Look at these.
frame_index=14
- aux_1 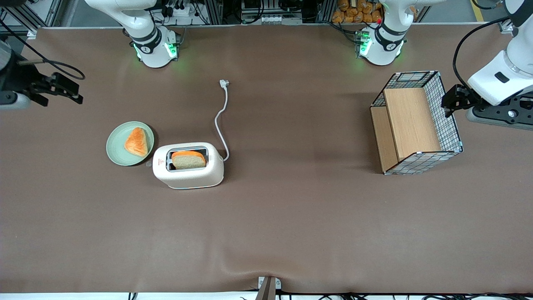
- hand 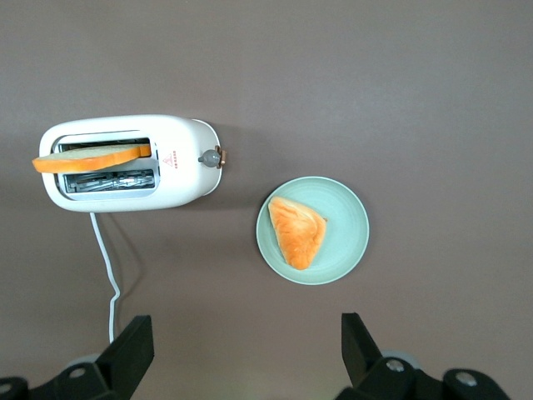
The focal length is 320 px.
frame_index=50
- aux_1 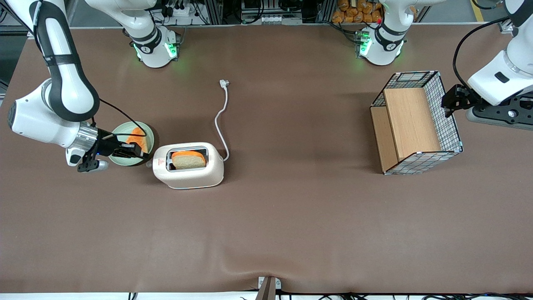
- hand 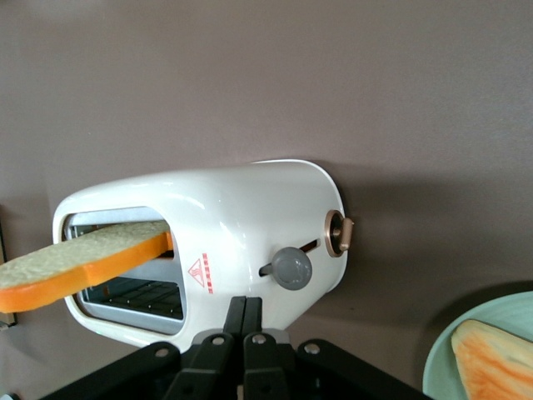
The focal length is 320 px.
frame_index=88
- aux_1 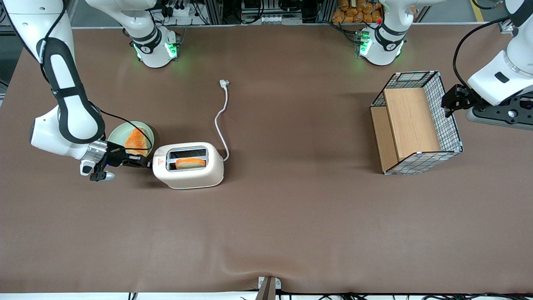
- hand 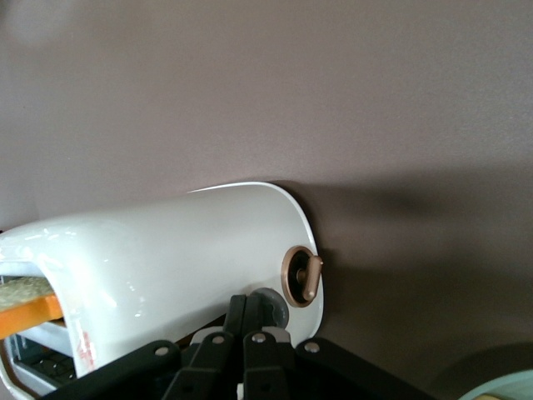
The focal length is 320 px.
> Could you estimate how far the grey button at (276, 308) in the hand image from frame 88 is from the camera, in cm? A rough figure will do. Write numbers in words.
sixteen centimetres
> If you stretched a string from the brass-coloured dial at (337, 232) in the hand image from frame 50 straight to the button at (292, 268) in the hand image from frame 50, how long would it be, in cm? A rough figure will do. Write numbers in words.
ten centimetres
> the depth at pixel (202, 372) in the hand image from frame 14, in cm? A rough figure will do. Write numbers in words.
sixty-five centimetres
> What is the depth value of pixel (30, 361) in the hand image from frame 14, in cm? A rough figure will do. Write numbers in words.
sixty-seven centimetres
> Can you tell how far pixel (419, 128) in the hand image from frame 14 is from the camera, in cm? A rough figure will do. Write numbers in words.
fifty-five centimetres
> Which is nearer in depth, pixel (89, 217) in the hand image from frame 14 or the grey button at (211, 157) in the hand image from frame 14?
the grey button at (211, 157) in the hand image from frame 14
